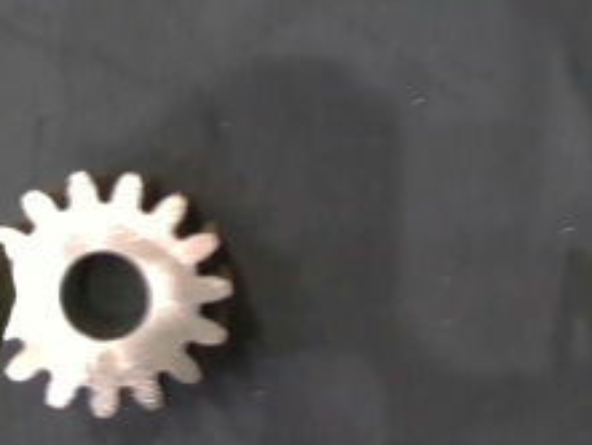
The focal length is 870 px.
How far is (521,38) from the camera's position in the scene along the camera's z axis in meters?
0.174

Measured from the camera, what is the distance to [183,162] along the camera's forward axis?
17.0 centimetres

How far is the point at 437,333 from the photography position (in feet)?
0.578

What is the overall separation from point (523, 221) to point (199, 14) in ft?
0.247

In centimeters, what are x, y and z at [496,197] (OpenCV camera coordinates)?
(4.0, -0.5, 17.6)

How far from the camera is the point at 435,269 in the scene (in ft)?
0.575

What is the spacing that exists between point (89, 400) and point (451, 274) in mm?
77

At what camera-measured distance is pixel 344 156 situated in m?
0.172

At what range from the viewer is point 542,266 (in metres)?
0.177

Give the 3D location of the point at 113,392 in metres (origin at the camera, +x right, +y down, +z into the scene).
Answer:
(-0.035, 0.033, 0.163)

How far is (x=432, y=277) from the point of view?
17.5 centimetres

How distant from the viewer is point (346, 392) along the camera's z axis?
175 millimetres

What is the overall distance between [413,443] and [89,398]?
0.220 ft

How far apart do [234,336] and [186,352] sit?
0.40 inches

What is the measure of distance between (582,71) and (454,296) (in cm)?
5.1

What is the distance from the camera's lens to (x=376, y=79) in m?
0.172

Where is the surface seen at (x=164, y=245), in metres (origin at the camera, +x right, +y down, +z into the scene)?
(-0.024, 0.004, 0.161)

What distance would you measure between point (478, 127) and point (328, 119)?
30mm
